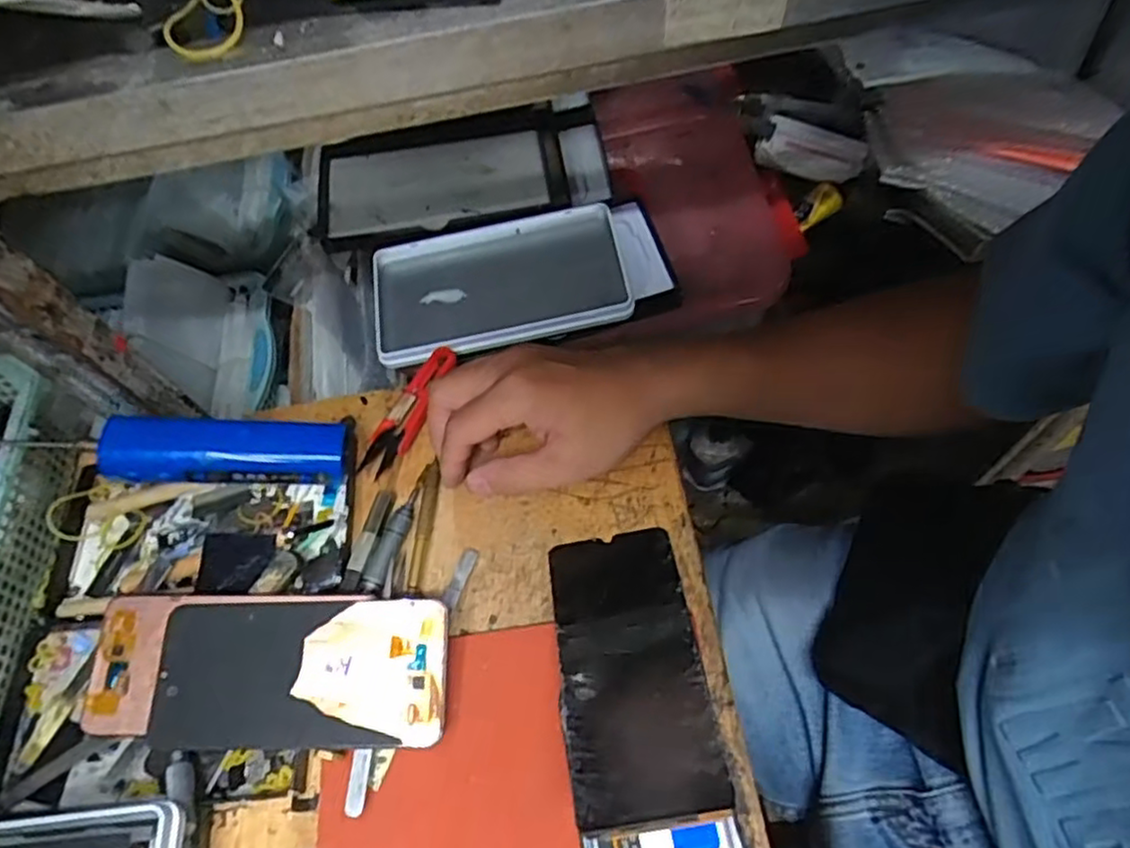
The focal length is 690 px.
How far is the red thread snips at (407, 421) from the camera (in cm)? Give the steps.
Endpoints: (447, 347), (359, 473)
Physical size ≈ 10.0 cm
Size in the image = sqrt((447 - 359)^2 + (473 - 347)^2) = 154 px
Distance = focal length * physical size / size in the image = 690 * 10.0 / 154 = 44.8 cm
